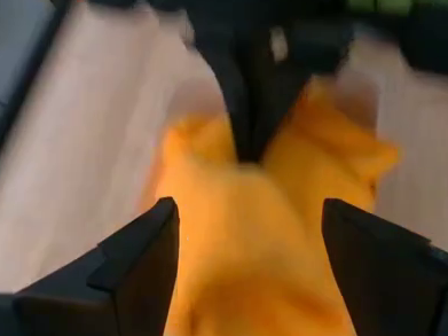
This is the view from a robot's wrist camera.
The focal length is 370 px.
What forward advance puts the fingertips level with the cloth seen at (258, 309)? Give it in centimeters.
3.5 centimeters.
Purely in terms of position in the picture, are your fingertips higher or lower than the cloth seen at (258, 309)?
Higher.
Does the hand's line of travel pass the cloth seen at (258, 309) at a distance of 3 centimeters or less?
No.
